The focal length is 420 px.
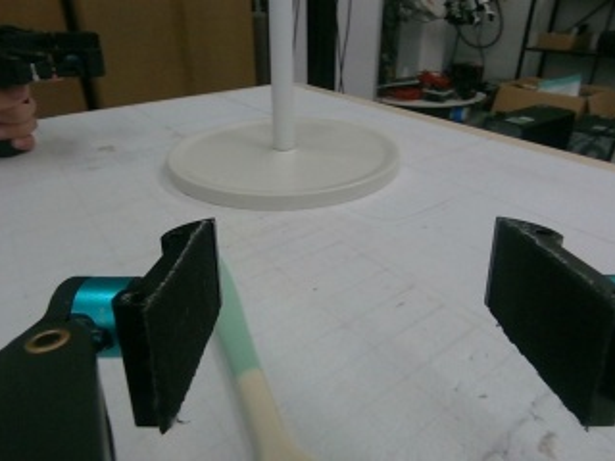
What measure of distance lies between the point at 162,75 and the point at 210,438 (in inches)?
77.39

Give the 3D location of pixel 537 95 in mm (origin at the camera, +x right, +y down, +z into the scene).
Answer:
(1262, -745, 2261)

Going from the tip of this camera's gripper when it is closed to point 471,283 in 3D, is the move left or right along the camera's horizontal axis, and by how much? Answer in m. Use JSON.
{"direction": "right", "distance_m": 0.080}

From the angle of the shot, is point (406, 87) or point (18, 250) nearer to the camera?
point (18, 250)

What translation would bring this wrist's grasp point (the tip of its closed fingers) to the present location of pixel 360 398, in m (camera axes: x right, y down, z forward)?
(0.011, 0.058, 0.051)

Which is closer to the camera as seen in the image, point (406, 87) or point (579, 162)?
point (579, 162)

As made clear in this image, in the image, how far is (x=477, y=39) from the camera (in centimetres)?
318.6

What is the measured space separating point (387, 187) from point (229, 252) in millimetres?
148

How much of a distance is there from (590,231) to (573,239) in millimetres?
19

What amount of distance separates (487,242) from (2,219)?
1.090 feet

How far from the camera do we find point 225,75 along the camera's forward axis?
2029 mm

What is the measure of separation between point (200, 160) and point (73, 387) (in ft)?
1.076

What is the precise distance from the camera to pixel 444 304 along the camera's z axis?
0.694 ft

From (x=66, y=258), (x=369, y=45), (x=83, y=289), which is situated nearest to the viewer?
(x=83, y=289)

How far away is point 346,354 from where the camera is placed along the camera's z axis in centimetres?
18.2

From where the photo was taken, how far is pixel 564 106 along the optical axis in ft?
7.198

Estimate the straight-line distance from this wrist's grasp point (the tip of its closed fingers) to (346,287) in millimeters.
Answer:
115

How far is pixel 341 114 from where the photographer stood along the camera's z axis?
1.784 feet

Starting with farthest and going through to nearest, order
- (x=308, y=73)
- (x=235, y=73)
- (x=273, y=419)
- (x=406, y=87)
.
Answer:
(x=406, y=87)
(x=235, y=73)
(x=308, y=73)
(x=273, y=419)

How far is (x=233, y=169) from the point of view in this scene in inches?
13.64

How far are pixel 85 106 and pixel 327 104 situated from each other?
1.600 meters

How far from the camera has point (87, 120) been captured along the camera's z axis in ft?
1.709

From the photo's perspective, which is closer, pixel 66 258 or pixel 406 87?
pixel 66 258

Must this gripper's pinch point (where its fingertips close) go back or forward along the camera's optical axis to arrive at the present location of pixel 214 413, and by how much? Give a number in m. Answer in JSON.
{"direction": "forward", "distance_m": 0.045}

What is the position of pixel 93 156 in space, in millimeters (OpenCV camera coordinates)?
(-209, -72, 407)

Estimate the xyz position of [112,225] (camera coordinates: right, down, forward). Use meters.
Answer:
(-0.134, -0.003, 0.287)

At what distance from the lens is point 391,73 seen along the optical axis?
3106mm
